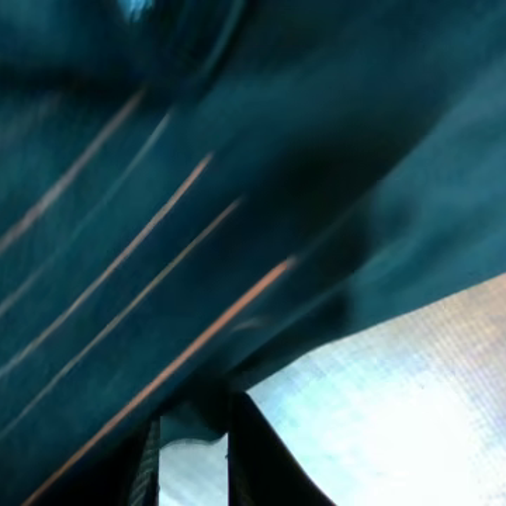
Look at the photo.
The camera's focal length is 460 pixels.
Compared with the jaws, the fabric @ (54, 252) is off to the left.
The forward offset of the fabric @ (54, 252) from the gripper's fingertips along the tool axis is 14 millimeters.
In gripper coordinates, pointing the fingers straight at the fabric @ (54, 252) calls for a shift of 29 millimeters to the left and 31 millimeters up.
